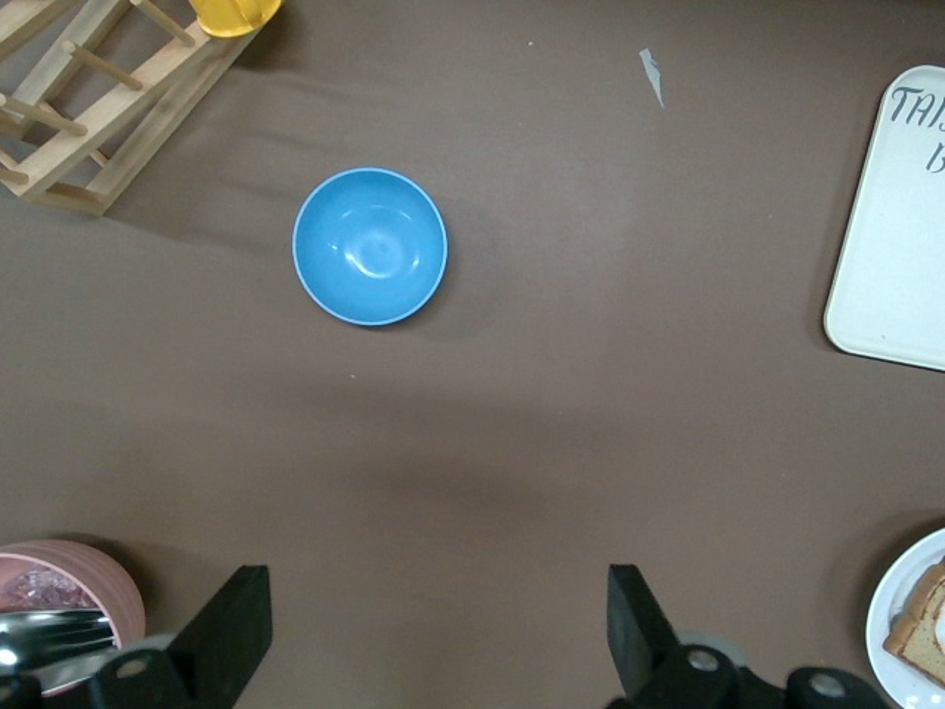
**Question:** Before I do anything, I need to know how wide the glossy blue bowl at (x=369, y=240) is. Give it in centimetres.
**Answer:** 13.6

